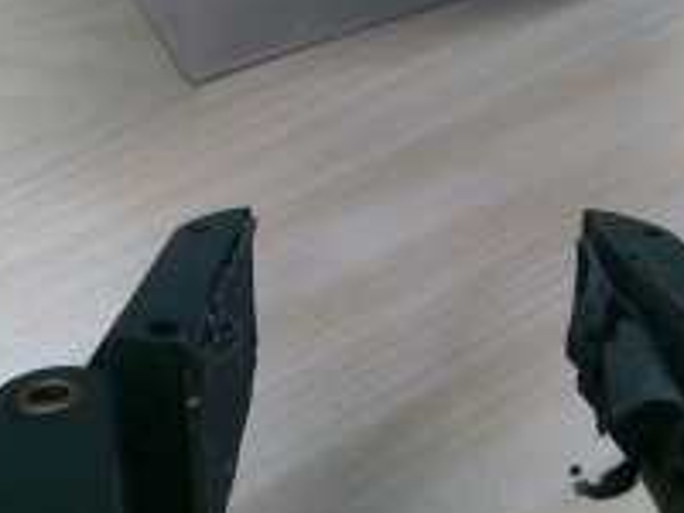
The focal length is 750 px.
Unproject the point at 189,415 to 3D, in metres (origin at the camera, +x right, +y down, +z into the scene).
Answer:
(-0.015, 0.016, 0.074)

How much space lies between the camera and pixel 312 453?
0.138 m

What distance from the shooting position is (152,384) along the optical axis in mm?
74

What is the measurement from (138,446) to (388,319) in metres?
0.084

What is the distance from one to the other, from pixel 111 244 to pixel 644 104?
13.9 centimetres

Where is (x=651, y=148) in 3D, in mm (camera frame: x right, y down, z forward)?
(79, -27, 186)

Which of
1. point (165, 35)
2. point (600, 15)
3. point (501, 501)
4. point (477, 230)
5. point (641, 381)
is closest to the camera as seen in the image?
point (641, 381)

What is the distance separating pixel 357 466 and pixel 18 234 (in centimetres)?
8.6

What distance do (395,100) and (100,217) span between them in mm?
77

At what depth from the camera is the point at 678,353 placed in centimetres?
7.8

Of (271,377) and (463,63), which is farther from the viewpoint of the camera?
(463,63)

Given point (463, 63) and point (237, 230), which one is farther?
point (463, 63)

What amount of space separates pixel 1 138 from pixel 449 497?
0.126 m

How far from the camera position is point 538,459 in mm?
141

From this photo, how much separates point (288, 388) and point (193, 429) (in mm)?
71

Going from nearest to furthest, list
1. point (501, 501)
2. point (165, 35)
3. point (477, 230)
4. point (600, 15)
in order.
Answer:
point (501, 501) < point (477, 230) < point (165, 35) < point (600, 15)

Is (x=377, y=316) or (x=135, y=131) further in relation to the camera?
(x=135, y=131)

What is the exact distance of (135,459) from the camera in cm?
7.6

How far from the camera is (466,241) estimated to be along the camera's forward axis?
166 mm

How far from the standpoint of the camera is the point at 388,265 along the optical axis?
16.1 cm

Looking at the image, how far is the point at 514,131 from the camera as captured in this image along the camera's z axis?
0.185 m

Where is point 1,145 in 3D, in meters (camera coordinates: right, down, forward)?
(-0.078, -0.025, 0.170)

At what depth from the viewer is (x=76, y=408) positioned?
0.068 metres
